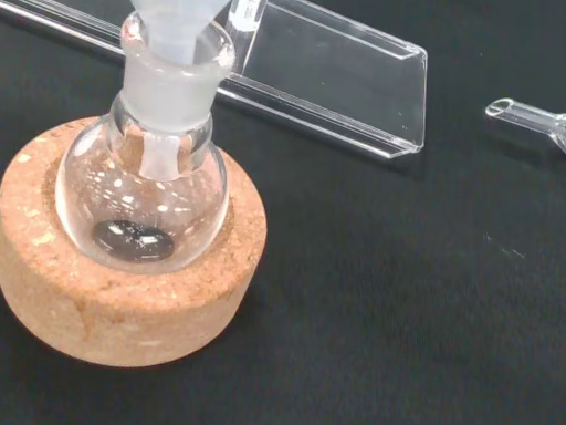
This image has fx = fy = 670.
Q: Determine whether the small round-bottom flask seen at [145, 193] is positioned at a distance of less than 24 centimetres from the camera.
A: yes
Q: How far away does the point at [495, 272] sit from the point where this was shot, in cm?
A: 28.0 centimetres
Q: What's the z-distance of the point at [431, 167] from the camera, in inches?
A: 12.4 inches
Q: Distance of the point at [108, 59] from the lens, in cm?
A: 29.1 centimetres
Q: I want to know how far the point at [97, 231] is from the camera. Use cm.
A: 18.4 centimetres
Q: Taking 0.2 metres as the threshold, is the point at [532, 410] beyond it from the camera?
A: yes
